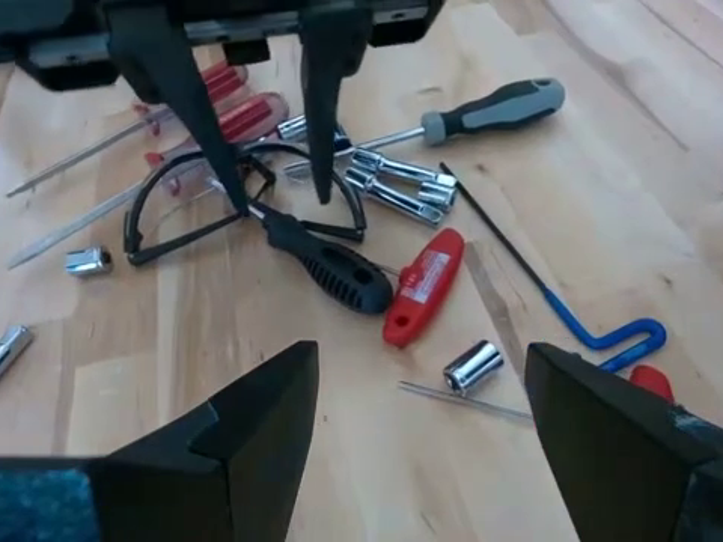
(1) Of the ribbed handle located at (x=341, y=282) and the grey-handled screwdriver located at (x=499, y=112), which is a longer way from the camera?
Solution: I'd go with the grey-handled screwdriver.
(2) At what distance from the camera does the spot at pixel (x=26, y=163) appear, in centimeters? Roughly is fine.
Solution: About 37 cm from the camera.
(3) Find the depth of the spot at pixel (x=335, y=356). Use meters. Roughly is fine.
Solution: 0.25 m.
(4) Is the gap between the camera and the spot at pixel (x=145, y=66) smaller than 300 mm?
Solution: Yes
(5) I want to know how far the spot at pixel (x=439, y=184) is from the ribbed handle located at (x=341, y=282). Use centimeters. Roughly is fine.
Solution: Estimated: 10 cm.
